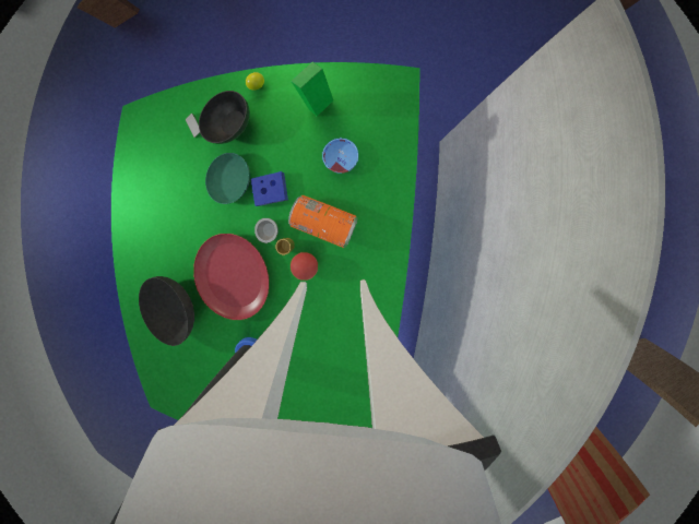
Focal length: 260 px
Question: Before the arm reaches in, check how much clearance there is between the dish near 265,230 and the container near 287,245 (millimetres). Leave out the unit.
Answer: 12

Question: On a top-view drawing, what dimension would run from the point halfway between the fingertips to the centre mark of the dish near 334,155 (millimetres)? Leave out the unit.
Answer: 158

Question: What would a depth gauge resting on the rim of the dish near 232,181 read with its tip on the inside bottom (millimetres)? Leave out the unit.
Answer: 18

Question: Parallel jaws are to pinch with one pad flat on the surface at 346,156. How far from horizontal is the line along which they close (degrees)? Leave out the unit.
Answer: 90

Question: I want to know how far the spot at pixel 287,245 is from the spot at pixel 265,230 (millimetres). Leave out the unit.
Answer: 59

